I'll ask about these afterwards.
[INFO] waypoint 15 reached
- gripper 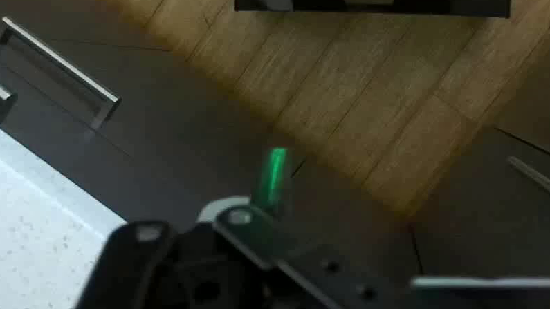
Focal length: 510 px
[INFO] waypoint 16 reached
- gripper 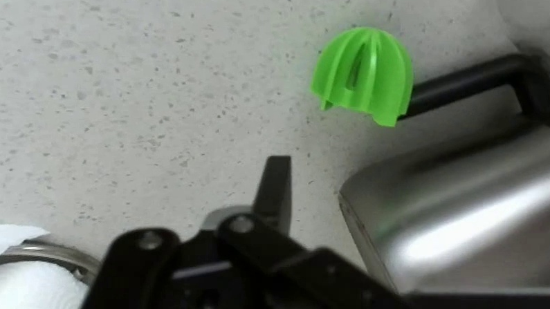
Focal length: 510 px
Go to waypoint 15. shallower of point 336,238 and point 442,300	Point 442,300.
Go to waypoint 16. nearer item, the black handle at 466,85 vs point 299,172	The black handle at 466,85.
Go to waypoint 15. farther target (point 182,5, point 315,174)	Point 182,5.
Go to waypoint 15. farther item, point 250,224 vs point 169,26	Point 169,26.
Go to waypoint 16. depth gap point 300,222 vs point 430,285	0.112 m.
